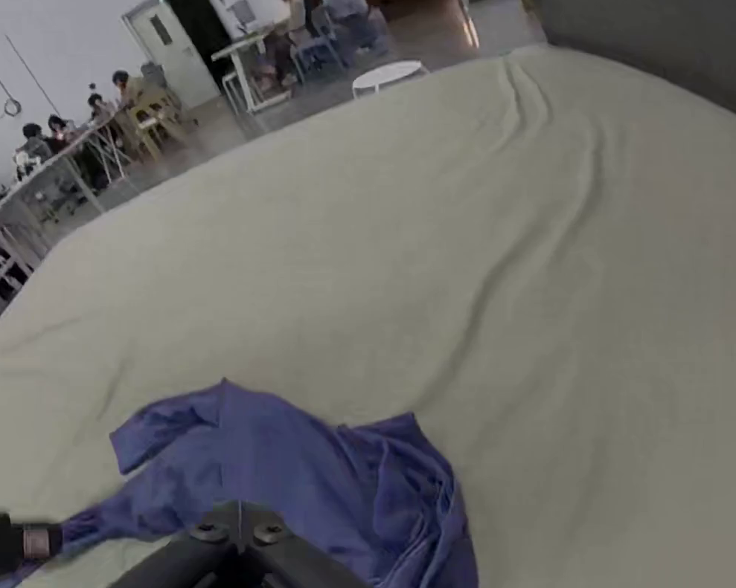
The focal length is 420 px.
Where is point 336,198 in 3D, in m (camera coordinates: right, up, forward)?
(-0.053, 0.177, 0.775)

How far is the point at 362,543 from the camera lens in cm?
29.6

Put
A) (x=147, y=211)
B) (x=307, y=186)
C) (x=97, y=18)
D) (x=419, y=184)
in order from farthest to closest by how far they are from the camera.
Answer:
1. (x=97, y=18)
2. (x=147, y=211)
3. (x=307, y=186)
4. (x=419, y=184)

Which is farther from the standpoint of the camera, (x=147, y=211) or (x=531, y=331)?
(x=147, y=211)

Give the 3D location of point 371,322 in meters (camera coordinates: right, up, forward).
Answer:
(0.005, -0.033, 0.497)

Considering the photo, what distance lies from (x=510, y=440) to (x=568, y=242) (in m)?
0.274

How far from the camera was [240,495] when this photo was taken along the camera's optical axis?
14.03 inches

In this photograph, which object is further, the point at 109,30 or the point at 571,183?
the point at 109,30

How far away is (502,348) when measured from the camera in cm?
41.7

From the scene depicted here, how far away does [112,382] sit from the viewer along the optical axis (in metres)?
0.548

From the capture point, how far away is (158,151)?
169.67 inches

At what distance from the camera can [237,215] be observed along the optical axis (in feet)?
2.845

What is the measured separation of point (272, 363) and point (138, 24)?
7214 millimetres

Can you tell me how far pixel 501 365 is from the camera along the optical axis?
1.322 ft

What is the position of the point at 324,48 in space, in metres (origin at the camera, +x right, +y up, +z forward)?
(-0.303, 2.575, 4.017)

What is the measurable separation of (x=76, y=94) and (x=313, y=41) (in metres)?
4.669

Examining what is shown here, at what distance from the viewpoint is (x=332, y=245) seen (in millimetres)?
651

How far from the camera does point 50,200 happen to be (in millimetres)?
4312

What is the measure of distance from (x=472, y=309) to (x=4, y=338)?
1145mm

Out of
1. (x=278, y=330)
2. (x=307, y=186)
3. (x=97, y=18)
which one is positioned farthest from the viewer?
(x=97, y=18)

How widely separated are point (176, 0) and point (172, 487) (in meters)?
7.220

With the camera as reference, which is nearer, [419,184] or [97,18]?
[419,184]

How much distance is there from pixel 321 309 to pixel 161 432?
254 millimetres
